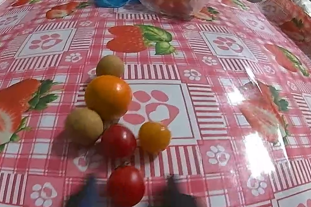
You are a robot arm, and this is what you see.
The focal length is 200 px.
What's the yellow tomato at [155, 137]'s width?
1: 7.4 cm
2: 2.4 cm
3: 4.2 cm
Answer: 2: 2.4 cm
